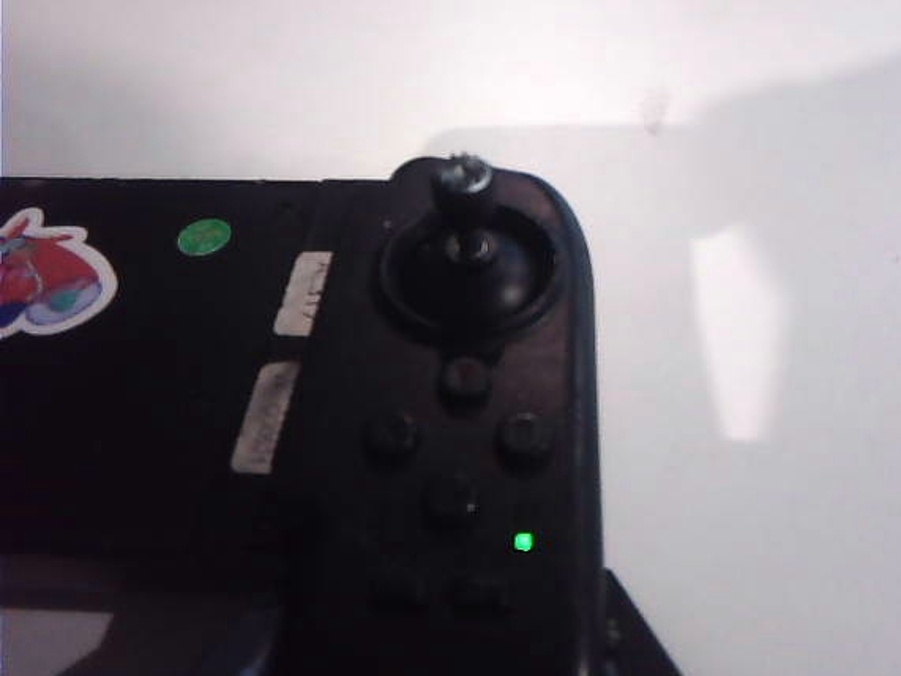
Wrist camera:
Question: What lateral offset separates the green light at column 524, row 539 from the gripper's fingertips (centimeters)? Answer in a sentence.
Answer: The lateral offset of the green light at column 524, row 539 from the gripper fingertips is 1.0 cm right.

